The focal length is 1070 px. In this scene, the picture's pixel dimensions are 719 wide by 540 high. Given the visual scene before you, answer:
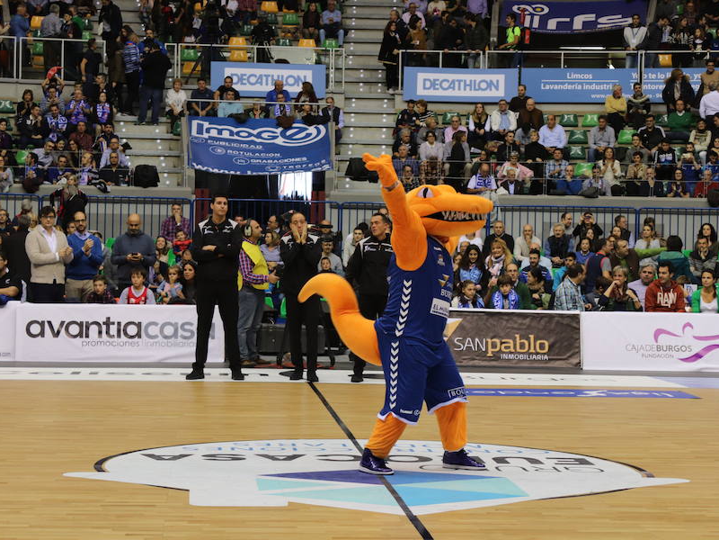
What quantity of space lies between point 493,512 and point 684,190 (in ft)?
52.5

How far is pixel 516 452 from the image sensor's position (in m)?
7.64

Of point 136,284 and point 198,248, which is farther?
point 136,284

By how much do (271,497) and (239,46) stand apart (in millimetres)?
18575

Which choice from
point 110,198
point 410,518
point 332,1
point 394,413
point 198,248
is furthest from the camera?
point 332,1

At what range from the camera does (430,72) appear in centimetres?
2308

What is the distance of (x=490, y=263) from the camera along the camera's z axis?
1629 centimetres

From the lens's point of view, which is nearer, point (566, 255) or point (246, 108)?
point (566, 255)

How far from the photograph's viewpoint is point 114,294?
1537cm

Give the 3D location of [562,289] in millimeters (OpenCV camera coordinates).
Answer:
(2893, 276, 15258)

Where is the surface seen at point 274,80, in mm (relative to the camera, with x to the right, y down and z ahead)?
(-1803, -4018, 22771)

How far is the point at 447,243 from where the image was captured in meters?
7.22

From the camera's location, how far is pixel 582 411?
10.1m

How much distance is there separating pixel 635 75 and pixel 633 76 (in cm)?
6

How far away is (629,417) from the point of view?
9.73m

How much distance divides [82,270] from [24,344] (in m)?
1.58

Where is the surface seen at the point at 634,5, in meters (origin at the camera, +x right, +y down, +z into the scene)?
(6.81, -6.53, 26.43)

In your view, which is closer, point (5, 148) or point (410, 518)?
point (410, 518)

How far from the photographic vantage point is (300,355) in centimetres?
1217

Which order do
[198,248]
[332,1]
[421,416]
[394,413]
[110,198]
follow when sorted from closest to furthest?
1. [394,413]
2. [421,416]
3. [198,248]
4. [110,198]
5. [332,1]

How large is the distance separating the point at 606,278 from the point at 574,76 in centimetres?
843

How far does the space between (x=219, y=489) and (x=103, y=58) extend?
18.8 metres

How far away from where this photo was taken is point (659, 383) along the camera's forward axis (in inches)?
504
